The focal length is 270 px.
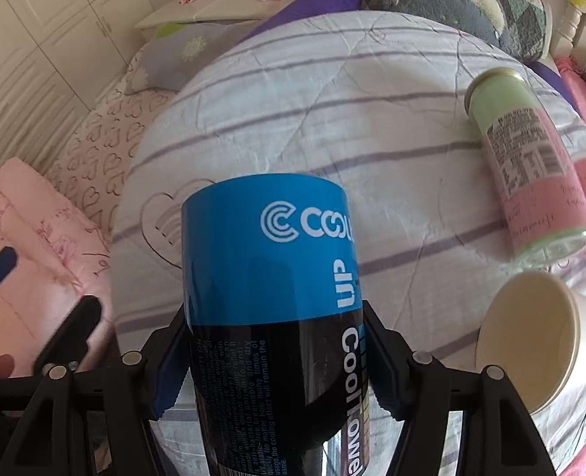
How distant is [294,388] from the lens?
0.067 m

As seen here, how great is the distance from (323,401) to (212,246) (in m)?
0.056

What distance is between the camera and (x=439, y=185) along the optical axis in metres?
0.163

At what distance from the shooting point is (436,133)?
179 millimetres

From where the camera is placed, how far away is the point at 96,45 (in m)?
0.999

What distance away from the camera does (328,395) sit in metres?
0.069

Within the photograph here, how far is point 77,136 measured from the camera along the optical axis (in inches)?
35.11

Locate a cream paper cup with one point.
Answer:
[542,340]

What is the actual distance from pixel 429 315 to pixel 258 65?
25.2 cm

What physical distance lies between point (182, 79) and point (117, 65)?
974 millimetres

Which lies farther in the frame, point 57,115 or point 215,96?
point 57,115

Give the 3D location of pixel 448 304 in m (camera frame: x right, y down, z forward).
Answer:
(0.089, 0.038, 0.135)

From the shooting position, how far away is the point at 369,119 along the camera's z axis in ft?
0.612

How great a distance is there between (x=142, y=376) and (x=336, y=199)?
8.4cm

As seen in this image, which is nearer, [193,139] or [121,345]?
[121,345]

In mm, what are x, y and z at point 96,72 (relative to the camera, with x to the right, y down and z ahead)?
(-1180, -1018, 1118)

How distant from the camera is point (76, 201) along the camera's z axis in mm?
743

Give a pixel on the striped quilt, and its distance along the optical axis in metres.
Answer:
(325, 100), 0.197 metres

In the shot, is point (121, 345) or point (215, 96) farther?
point (215, 96)
